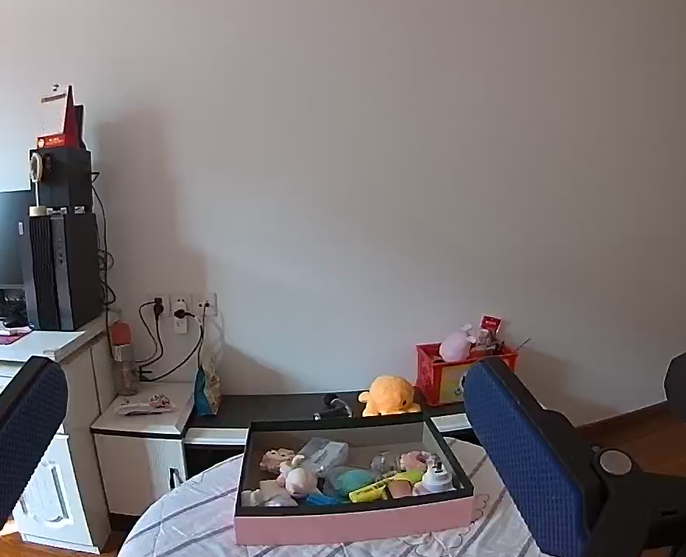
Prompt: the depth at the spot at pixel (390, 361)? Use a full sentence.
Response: In camera coordinates, the spot at pixel (390, 361) has a depth of 1.78 m.

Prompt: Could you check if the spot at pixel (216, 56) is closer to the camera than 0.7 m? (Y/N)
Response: N

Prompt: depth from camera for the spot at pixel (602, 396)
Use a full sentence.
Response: The camera is separated from the spot at pixel (602, 396) by 1.94 m.

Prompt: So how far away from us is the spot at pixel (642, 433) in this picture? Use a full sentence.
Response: The spot at pixel (642, 433) is at a depth of 1.87 m.

